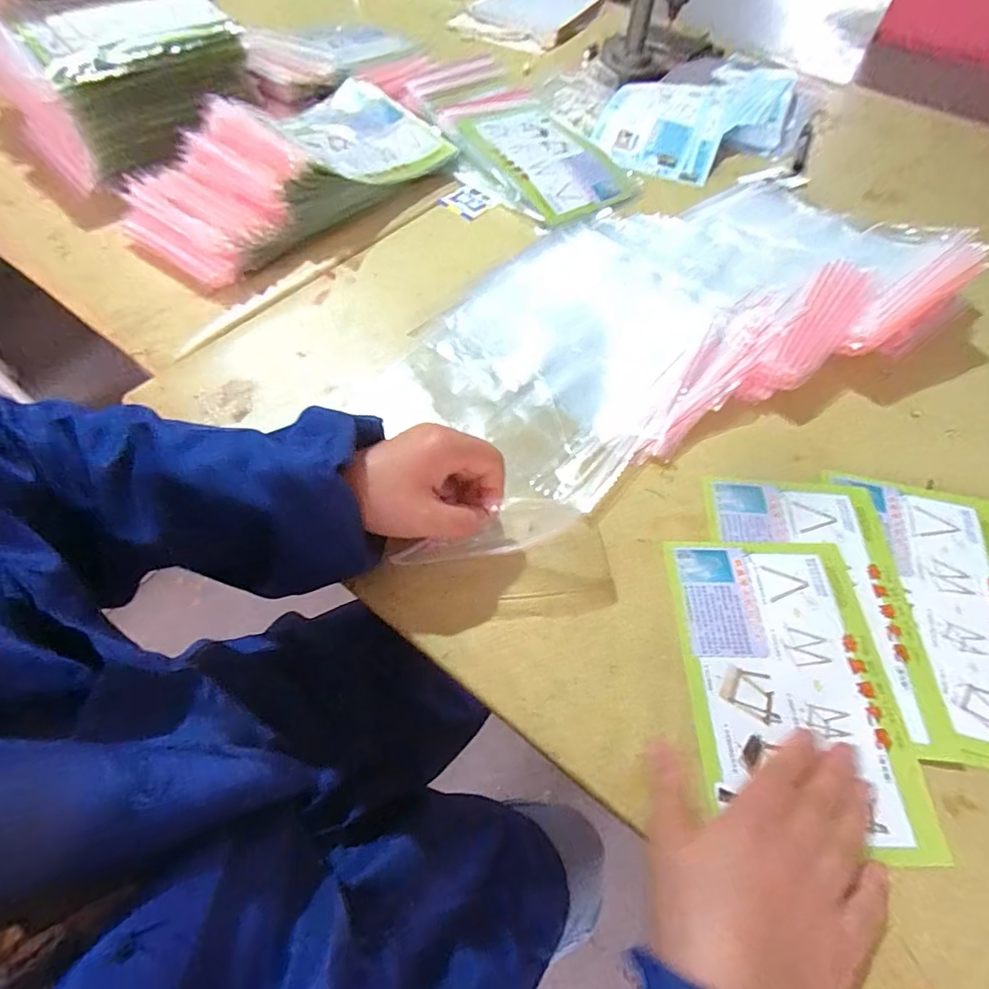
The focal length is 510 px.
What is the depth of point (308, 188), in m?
0.56
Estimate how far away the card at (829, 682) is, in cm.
35.3
